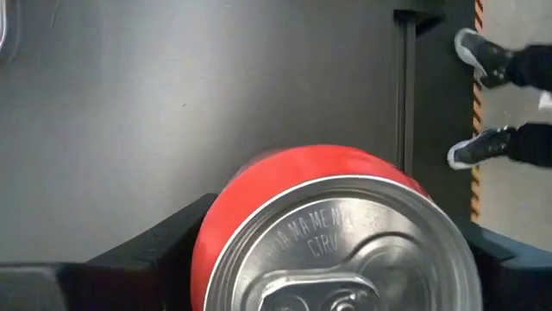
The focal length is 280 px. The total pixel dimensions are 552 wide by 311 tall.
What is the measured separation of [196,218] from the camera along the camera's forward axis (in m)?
0.080

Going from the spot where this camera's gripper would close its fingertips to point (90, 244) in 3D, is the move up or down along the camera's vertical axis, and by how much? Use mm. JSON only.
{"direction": "down", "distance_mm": 32}

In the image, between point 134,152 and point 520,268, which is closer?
point 520,268

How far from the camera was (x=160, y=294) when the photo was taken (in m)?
0.062

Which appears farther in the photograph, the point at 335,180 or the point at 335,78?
the point at 335,78

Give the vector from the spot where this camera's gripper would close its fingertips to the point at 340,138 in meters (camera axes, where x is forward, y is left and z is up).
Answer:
(0.072, -0.030, 0.032)

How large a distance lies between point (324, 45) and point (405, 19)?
2.30 inches

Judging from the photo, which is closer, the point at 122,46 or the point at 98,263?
the point at 98,263

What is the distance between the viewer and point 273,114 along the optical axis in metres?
0.175

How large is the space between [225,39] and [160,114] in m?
0.060

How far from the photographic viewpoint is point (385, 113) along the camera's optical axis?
0.607 ft

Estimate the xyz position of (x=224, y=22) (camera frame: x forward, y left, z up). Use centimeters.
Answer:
(16.8, 3.3, 8.2)

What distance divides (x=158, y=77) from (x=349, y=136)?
12.4cm

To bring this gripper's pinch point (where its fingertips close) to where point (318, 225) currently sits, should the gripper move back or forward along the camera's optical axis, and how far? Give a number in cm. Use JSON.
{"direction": "back", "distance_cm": 5.6}

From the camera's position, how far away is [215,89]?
0.556ft

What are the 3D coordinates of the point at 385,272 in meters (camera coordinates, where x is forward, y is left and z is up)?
(0.055, -0.021, -0.023)

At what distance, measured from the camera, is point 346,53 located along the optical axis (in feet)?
0.588

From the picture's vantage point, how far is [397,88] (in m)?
0.185

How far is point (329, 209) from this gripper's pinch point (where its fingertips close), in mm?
56

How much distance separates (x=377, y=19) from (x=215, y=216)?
0.570 feet

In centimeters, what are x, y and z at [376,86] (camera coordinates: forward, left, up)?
(18.3, -6.4, 4.7)

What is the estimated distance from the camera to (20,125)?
0.512 ft

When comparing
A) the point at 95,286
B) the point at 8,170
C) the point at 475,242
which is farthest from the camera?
the point at 8,170

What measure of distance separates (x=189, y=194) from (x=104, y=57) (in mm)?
93

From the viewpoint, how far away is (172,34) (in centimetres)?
16.5

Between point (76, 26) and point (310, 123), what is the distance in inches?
5.78

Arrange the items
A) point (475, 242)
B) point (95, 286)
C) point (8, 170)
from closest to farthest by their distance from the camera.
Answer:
point (95, 286), point (475, 242), point (8, 170)
